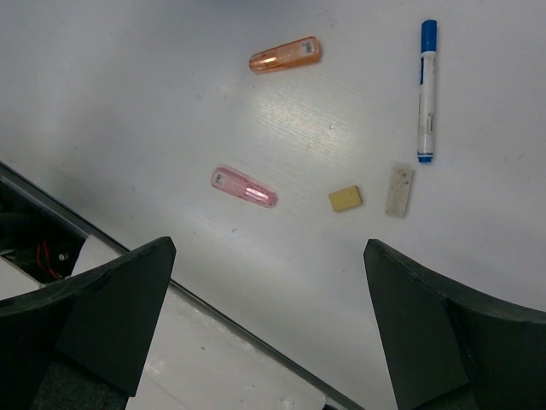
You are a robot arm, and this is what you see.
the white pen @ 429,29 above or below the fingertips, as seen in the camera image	Above
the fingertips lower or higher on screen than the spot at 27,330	Higher
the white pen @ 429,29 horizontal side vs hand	Right
